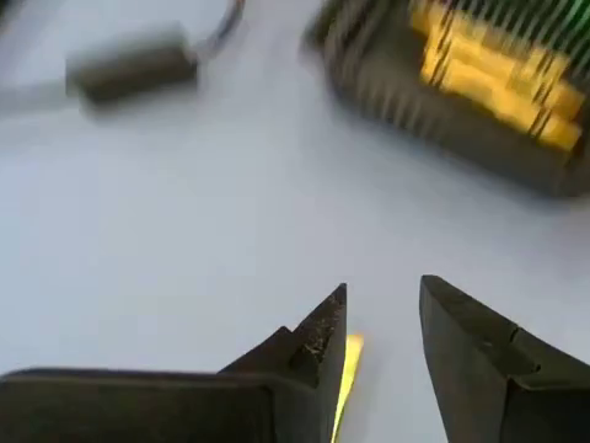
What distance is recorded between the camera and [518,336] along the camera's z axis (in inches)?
2.58

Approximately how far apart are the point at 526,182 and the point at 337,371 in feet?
0.474

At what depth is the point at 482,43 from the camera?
0.717 ft

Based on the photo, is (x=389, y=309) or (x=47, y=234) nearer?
(x=389, y=309)

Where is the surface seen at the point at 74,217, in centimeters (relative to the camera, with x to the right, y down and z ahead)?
(-10.8, -0.2, 20.7)

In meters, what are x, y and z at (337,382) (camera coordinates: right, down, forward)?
(0.009, 0.033, 0.081)

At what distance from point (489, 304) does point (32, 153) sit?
0.243 metres

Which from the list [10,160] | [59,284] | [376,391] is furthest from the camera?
[10,160]

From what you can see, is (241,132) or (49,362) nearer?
(49,362)

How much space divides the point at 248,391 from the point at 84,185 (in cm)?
20.7

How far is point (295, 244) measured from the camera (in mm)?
196

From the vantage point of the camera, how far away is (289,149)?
21.3 centimetres

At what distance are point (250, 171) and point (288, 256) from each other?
0.050 meters

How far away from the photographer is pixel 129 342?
0.609 ft

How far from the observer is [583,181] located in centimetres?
15.0

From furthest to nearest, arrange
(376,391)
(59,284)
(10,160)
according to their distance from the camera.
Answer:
1. (10,160)
2. (59,284)
3. (376,391)

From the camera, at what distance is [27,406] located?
0.040 meters

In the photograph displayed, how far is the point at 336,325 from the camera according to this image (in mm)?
76

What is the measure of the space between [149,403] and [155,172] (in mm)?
189

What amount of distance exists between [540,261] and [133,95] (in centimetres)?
22.6

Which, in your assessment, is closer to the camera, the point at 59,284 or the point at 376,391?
the point at 376,391

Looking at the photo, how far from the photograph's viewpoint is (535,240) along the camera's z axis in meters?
0.188

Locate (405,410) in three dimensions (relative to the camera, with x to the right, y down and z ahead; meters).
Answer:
(0.048, 0.082, 0.168)
